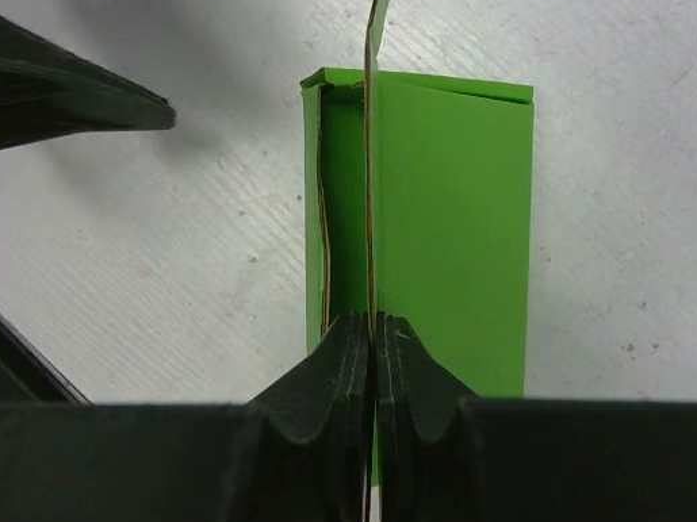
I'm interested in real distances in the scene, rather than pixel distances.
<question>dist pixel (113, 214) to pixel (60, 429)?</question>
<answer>~22.2 cm</answer>
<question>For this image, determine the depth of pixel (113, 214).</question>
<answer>~24.1 cm</answer>
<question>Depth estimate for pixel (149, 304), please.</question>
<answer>~24.5 cm</answer>
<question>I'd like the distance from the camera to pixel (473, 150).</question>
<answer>~14.6 cm</answer>
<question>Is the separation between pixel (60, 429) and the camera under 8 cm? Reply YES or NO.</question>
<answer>YES</answer>
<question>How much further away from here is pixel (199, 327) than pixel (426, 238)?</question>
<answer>~10.2 cm</answer>
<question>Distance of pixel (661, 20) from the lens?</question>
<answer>~19.0 cm</answer>
